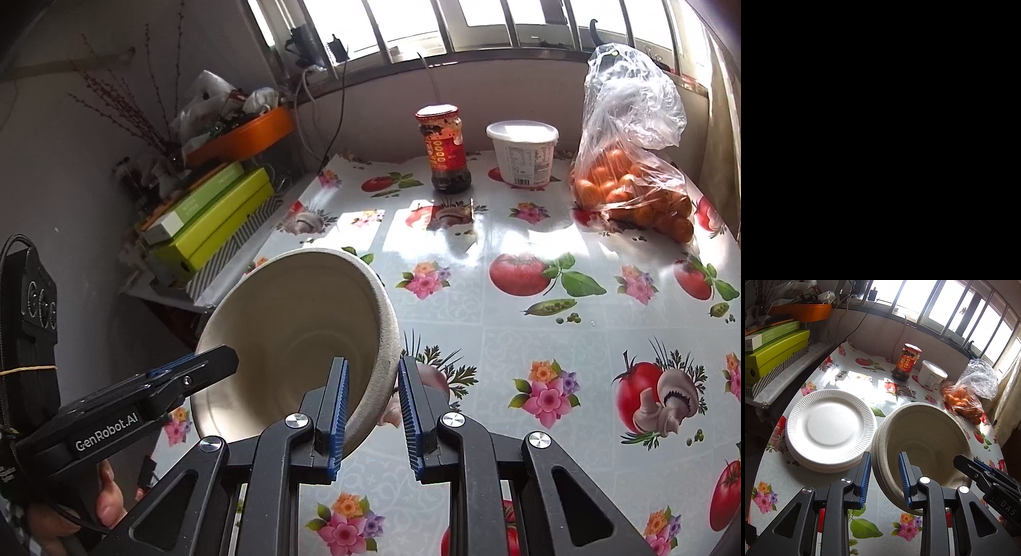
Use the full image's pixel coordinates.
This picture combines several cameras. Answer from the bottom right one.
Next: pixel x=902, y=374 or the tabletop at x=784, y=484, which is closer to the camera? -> tabletop at x=784, y=484
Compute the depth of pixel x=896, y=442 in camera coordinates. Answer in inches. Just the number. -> 6.4
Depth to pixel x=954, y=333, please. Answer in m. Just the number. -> 0.545
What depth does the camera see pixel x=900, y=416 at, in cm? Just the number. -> 14.9
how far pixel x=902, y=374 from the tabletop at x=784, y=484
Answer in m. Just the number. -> 0.468
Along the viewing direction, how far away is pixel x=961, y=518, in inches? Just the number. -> 1.8
